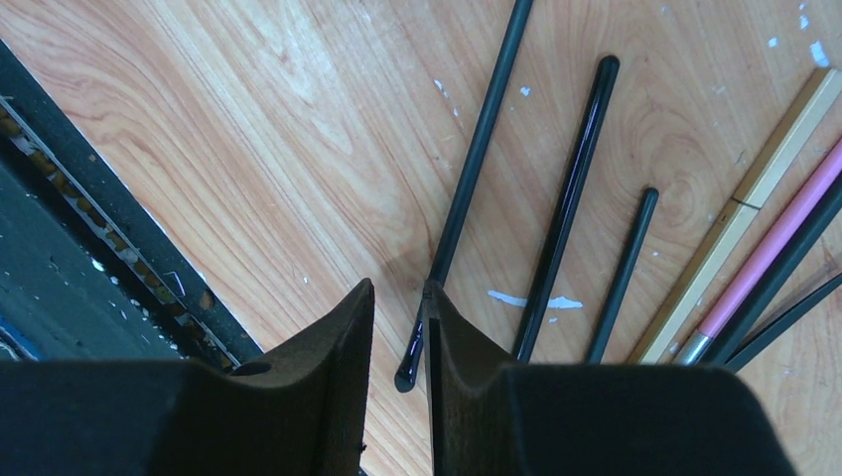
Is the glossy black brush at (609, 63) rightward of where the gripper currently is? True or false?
true
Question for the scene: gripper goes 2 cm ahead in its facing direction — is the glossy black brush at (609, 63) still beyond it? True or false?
true
